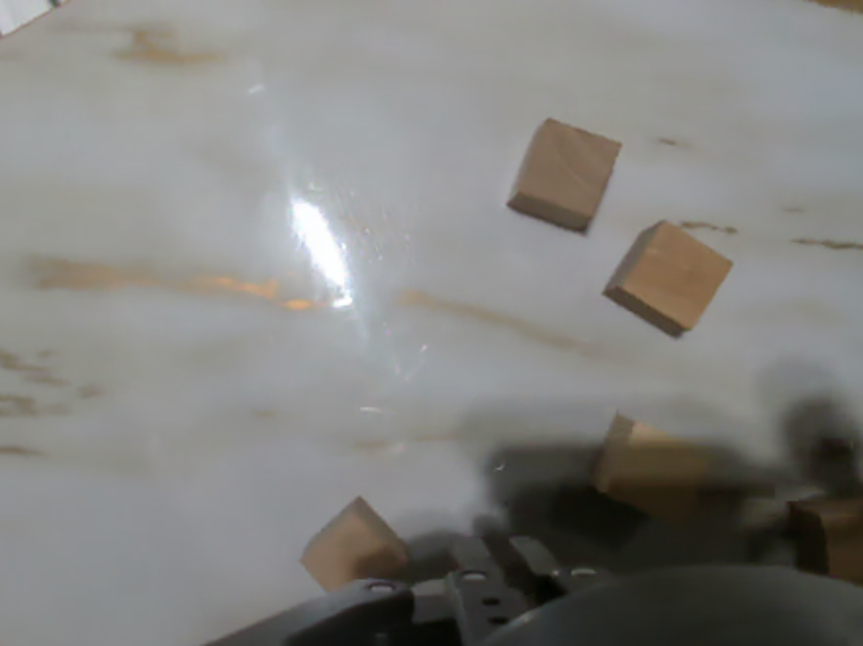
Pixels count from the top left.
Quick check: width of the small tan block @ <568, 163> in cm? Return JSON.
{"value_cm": 3.0}

